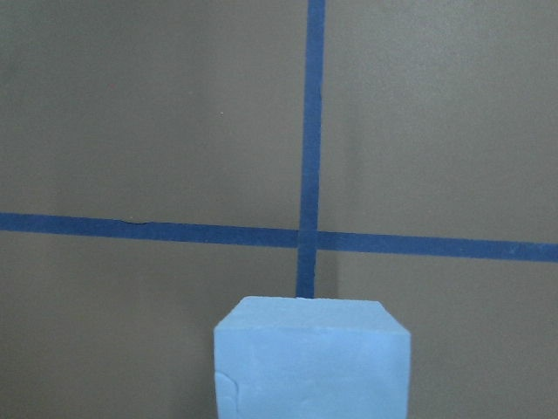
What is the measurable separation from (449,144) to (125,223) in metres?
0.182

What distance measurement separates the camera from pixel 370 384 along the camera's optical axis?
123 millimetres

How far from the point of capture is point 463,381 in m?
0.210

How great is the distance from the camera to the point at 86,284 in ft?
0.725

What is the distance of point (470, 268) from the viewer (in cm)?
21.4

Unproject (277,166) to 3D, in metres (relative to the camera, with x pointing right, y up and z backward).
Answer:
(-0.001, 0.025, -0.222)

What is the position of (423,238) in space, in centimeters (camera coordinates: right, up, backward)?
(7.7, -1.5, -21.6)

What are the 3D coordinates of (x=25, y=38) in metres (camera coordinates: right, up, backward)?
(-0.147, 0.100, -0.233)

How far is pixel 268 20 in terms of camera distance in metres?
0.228

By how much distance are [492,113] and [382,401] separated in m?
0.169

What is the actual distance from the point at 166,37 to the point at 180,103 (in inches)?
1.54

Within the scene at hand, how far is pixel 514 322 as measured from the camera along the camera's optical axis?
0.212m

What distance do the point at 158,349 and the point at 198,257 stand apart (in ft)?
0.174

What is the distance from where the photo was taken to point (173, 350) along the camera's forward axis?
21.6cm

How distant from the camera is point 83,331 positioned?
0.219m

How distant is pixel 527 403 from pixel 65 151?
0.282m

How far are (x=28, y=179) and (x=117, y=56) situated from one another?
8.5 centimetres

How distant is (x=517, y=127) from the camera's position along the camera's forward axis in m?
0.219
